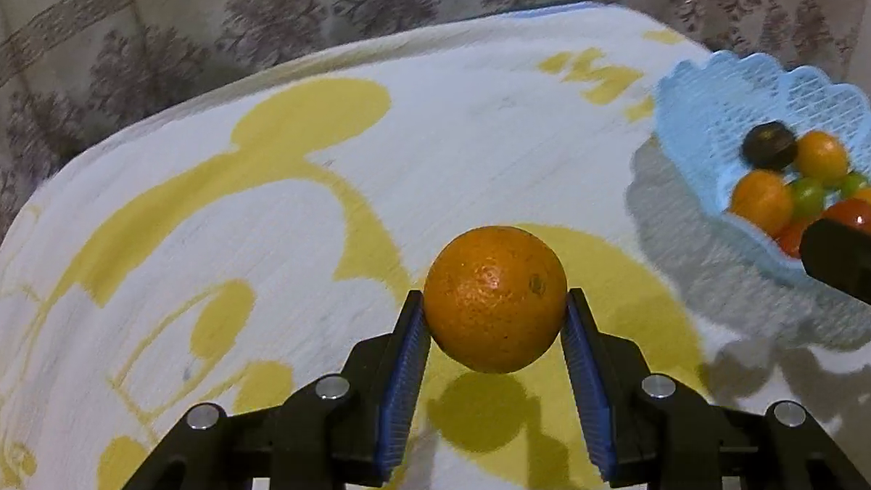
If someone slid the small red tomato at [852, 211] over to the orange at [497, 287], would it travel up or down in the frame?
Down.
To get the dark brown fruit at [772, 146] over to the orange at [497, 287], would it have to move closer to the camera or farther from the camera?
Closer.
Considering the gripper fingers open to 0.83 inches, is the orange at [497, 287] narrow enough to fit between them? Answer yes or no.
No.
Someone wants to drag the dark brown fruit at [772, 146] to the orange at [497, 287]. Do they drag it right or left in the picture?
Left.
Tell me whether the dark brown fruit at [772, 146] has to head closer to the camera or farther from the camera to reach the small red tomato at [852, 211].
Closer.
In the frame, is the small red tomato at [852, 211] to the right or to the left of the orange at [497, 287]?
Right.
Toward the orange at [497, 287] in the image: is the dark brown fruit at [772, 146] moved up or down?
Down.
